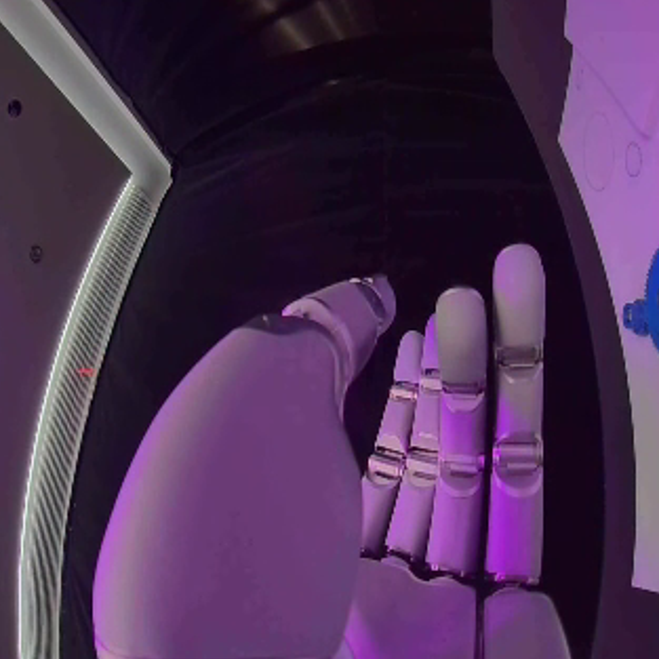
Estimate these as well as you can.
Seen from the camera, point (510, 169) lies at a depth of 74.1 centimeters.
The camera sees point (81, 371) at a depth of 103.5 centimeters.
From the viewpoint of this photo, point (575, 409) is 45.4 centimeters away.
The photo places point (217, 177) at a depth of 129.7 centimeters.
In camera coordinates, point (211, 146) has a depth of 148.6 centimeters.
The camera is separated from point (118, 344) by 112.0 centimeters.
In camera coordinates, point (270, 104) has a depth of 133.4 centimeters.
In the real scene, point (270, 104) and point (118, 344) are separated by 120.4 centimeters, point to point.
